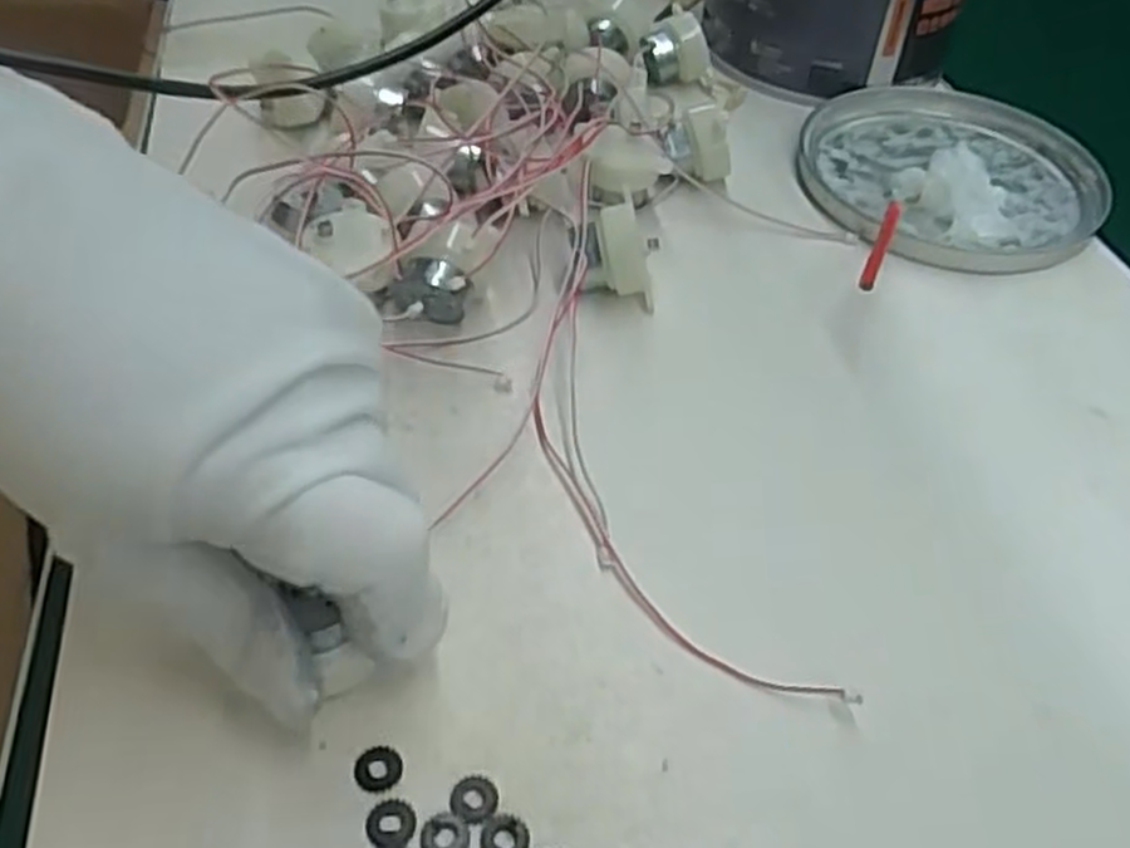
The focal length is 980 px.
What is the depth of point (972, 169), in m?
0.43
